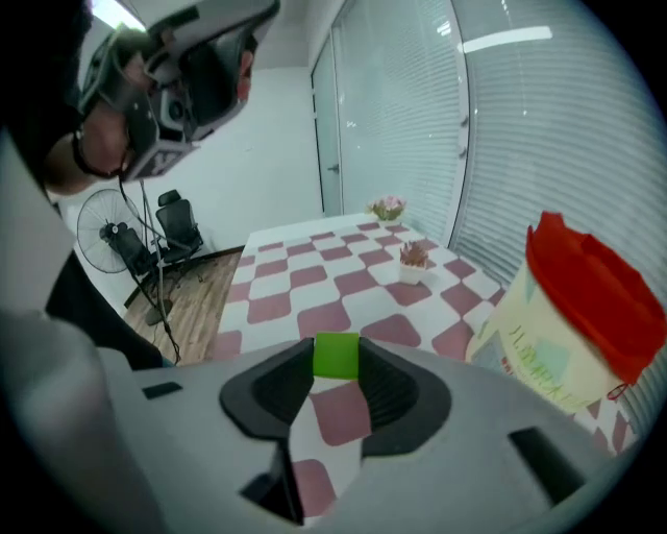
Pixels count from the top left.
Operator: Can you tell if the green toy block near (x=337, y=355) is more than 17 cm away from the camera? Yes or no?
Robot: no
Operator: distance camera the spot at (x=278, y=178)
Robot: Roughly 204.6 cm from the viewpoint.
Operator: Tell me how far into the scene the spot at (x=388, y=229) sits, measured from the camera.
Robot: Somewhere near 55.8 cm.
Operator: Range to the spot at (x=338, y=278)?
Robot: About 34.5 cm.
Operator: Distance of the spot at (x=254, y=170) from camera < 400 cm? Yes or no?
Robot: yes
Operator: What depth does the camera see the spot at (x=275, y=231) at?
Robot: 63.4 cm.
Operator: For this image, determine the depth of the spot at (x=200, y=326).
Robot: Somewhere near 118.8 cm.
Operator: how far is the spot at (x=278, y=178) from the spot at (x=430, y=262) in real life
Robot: Around 232.4 cm.
